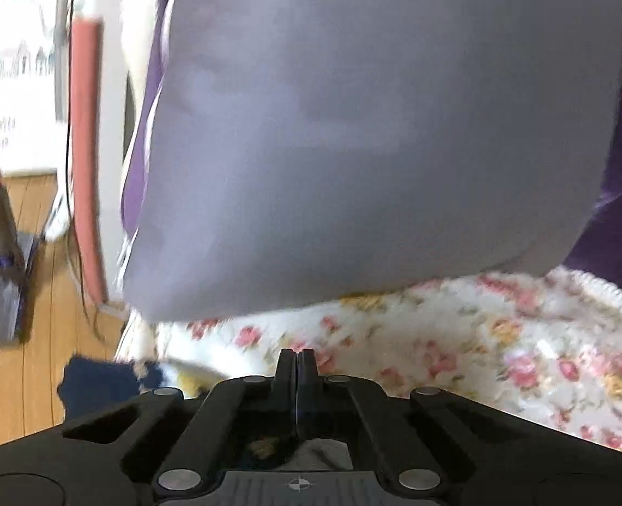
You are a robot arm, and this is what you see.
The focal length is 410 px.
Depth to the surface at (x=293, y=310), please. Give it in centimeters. roughly 21.3 cm
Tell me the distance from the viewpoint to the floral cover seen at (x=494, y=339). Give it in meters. roughly 0.235 m
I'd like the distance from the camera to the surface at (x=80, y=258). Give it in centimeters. roughly 53.0 cm
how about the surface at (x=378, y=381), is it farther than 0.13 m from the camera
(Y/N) Y
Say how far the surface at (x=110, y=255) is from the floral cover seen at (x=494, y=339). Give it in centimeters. roughly 51.1 cm
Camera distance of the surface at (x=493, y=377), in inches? roughly 8.4 in
